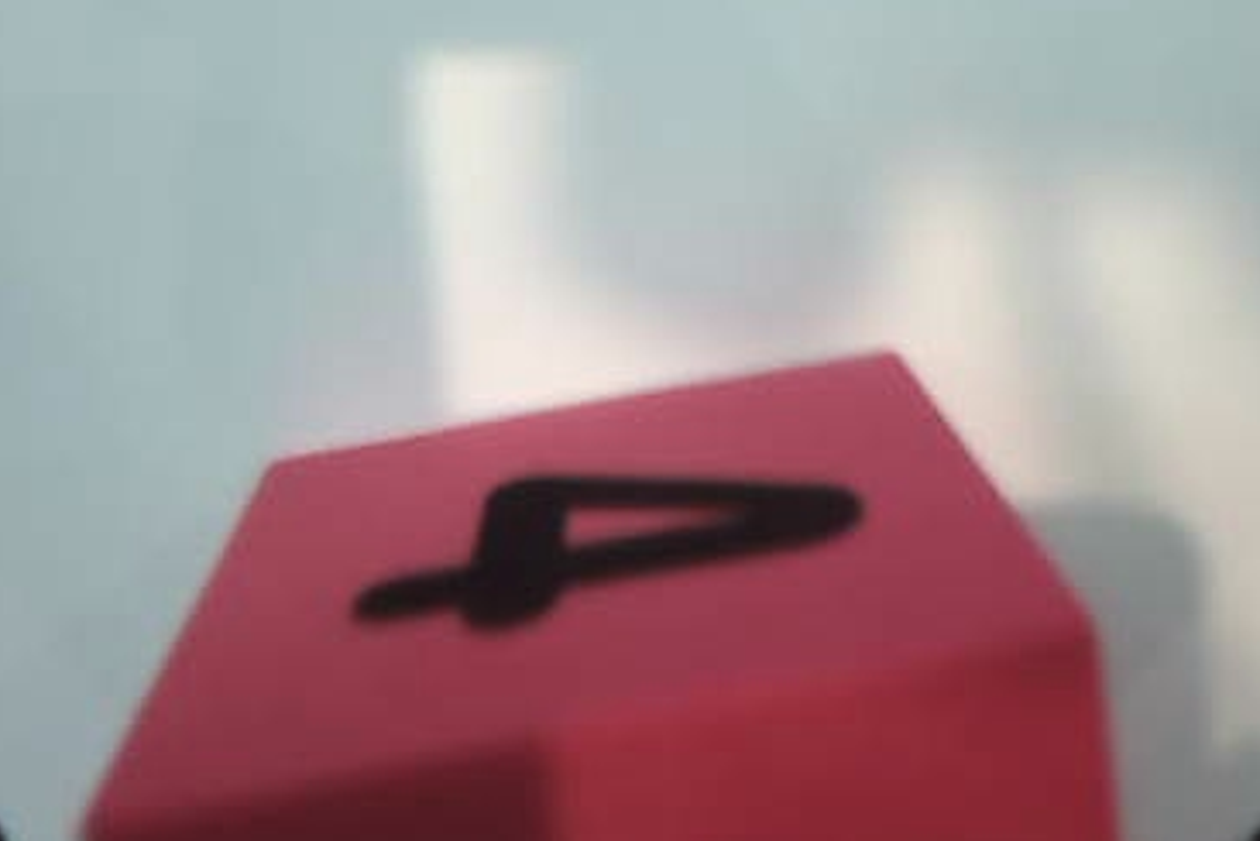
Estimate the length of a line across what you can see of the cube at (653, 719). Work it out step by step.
Physical size ≈ 5.2 cm
Endpoints: (139, 719), (1107, 719)
Size in pixels = 1107 − 139 = 968 px
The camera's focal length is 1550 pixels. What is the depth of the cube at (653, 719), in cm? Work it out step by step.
Distance = focal length × physical size ÷ size in pixels = 1550 × 5.2 ÷ 968 = 8.3 cm
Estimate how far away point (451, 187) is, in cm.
12.0
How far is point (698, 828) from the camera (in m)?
0.079
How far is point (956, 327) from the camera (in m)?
0.128
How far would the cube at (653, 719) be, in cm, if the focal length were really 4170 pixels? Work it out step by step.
Distance = focal length × physical size ÷ size in pixels = 4170 × 5.2 ÷ 968 = 22.4 cm
